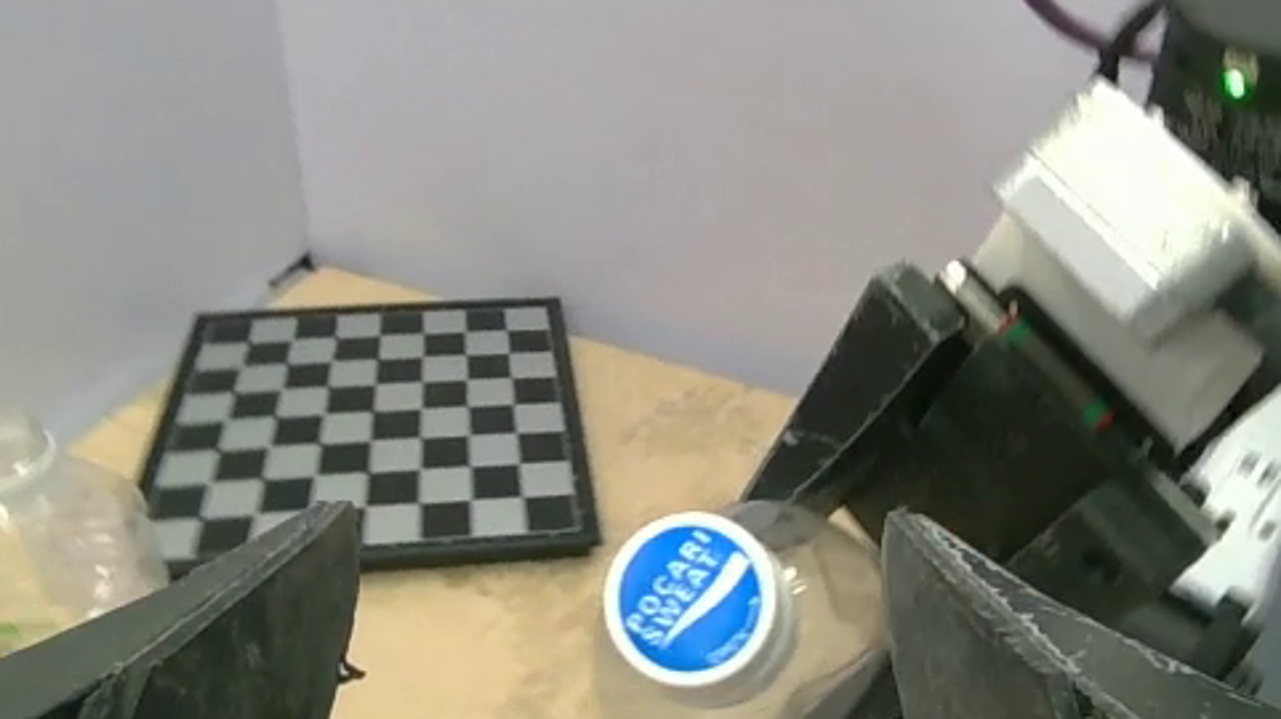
Q1. Planning a pinch grasp on the round blue-topped cap at pixel x=691, y=584: how wide is it? A rough figure will do.
A1. Close to 3 centimetres.

Q2. distance camera the small bottle at pixel x=744, y=637
A rough figure will do.
A2. About 17 centimetres from the camera.

